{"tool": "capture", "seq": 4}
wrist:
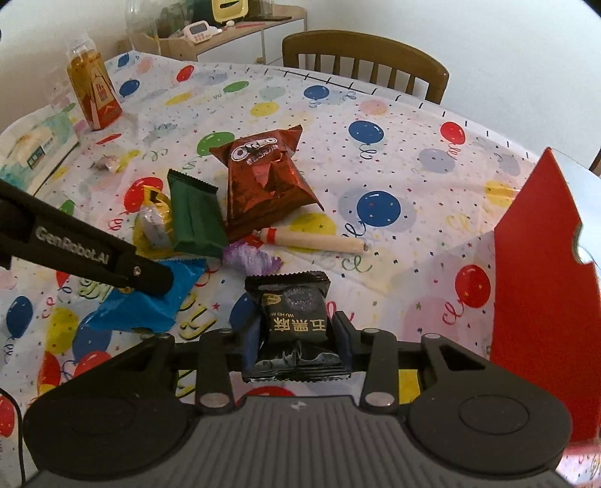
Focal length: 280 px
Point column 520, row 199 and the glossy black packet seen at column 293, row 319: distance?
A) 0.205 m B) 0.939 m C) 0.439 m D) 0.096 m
A
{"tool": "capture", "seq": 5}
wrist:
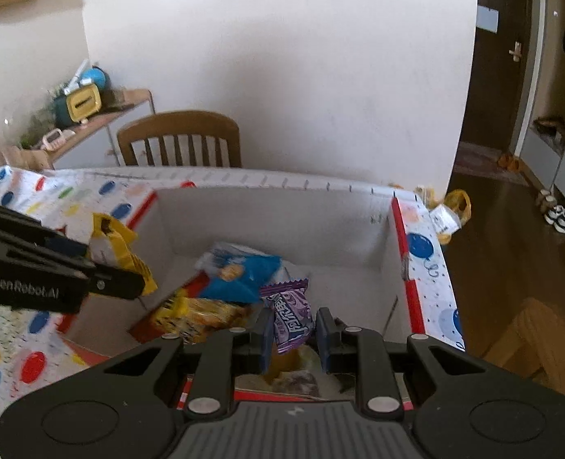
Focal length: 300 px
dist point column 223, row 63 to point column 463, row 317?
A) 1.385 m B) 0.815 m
A
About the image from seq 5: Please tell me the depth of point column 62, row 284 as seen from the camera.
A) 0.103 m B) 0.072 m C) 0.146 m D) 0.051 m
A
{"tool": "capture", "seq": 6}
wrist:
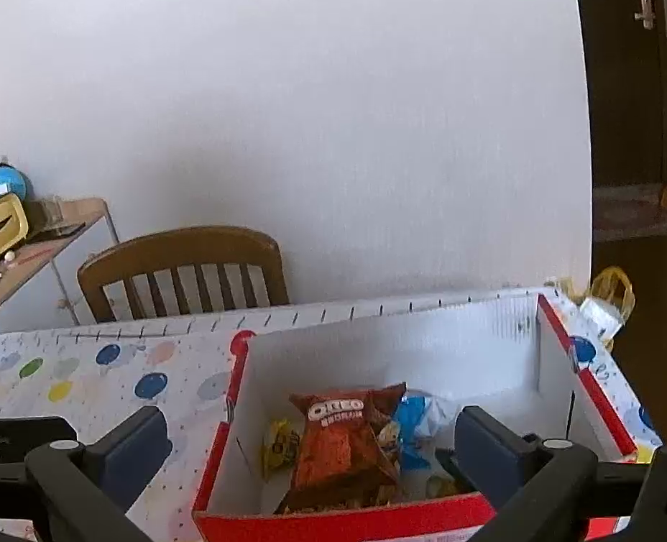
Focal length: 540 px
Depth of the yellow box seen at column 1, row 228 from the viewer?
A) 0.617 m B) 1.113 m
B
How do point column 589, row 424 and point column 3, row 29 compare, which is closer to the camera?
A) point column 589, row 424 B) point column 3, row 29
A
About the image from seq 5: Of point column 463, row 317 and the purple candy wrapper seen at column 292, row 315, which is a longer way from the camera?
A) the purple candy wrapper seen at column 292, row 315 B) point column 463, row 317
B
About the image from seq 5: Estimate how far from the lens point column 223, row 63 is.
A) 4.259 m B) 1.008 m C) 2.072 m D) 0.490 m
B
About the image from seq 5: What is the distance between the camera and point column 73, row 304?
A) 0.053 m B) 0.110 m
B
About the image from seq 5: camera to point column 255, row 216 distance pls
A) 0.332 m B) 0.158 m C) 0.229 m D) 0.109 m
A
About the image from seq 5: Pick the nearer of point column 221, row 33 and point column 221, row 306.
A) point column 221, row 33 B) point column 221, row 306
B
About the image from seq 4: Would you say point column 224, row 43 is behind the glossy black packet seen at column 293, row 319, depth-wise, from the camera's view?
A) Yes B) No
A
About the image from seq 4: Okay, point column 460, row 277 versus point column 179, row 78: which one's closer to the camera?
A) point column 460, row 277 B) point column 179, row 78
A
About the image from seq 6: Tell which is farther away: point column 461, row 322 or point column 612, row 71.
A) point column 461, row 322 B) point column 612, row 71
B
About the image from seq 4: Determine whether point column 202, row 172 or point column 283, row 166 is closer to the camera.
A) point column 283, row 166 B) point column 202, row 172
A
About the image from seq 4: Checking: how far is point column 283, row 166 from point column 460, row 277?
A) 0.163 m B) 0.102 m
A
